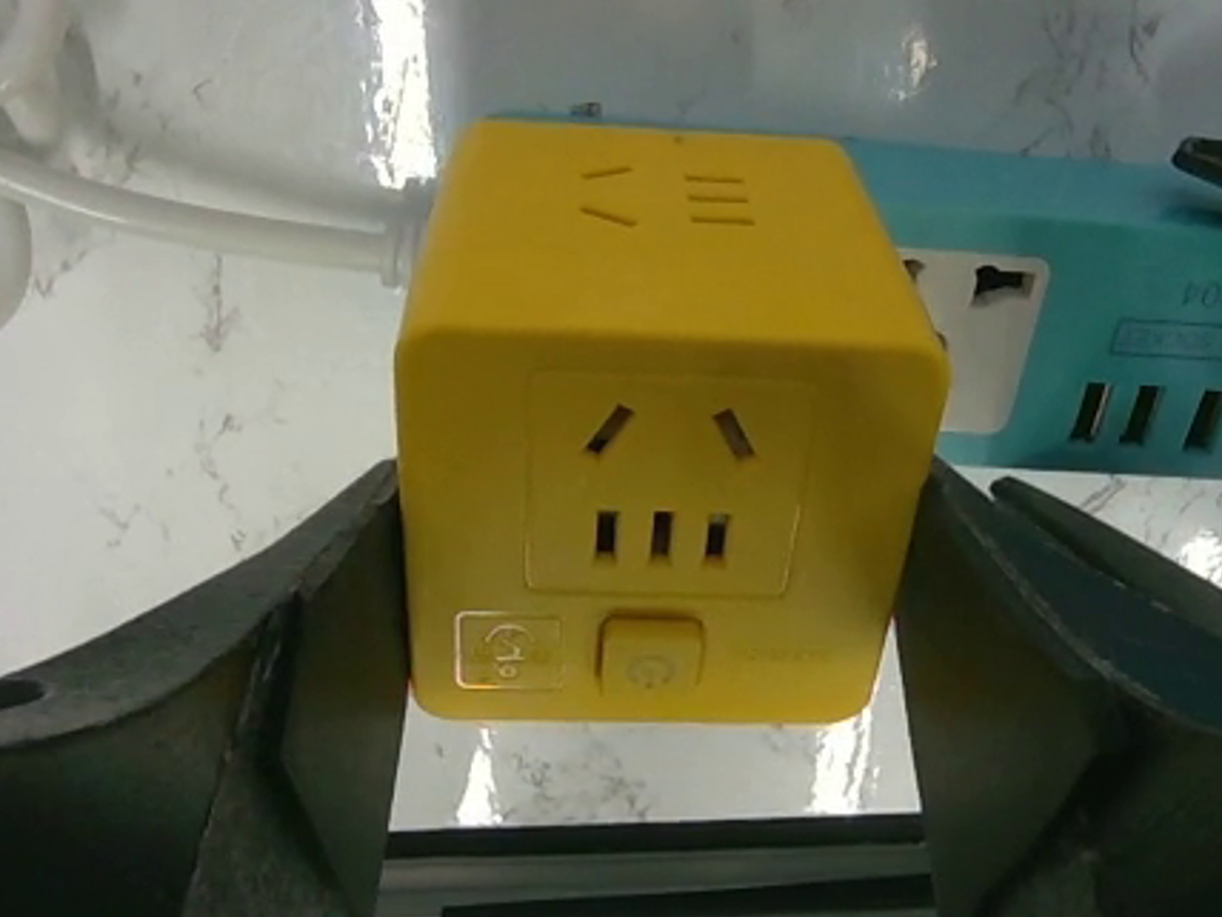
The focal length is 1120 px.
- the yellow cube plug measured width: 57 millimetres
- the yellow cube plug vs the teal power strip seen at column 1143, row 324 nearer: the yellow cube plug
